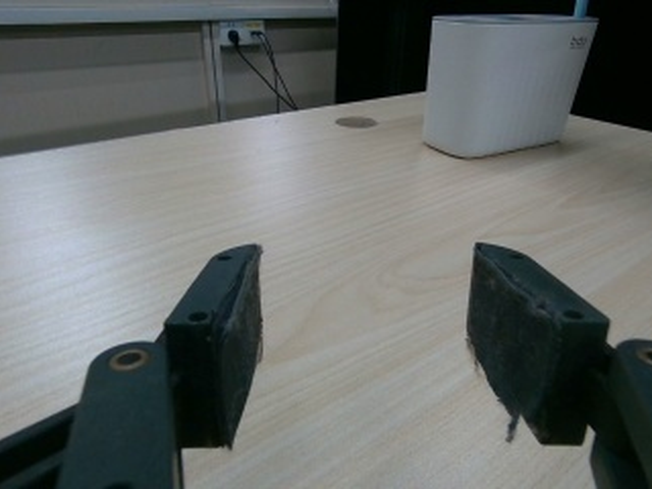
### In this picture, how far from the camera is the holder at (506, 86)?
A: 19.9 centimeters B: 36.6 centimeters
B: 36.6 centimeters

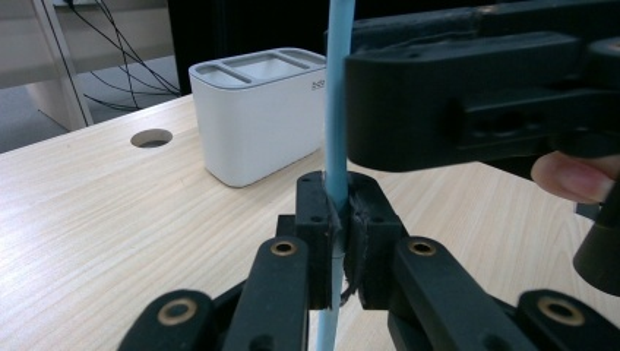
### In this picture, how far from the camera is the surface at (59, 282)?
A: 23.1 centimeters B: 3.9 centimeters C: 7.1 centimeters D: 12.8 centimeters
A: 23.1 centimeters

